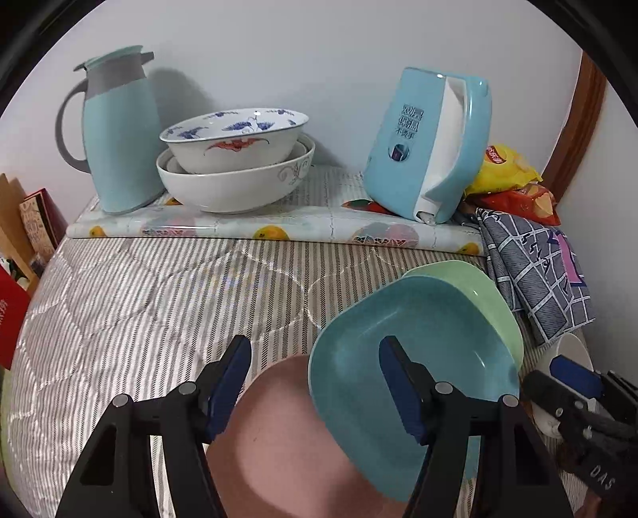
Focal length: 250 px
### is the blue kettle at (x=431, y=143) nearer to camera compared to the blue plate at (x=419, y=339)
no

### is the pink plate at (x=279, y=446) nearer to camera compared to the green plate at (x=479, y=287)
yes

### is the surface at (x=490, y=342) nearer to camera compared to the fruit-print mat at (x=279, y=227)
yes

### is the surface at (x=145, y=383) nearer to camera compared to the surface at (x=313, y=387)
no

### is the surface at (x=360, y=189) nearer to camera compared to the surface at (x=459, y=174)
no

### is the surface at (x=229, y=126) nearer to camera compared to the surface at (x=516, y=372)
no

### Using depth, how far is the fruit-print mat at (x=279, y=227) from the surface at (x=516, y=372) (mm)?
Taking depth into account, the fruit-print mat at (x=279, y=227) and the surface at (x=516, y=372) are 255 millimetres apart.

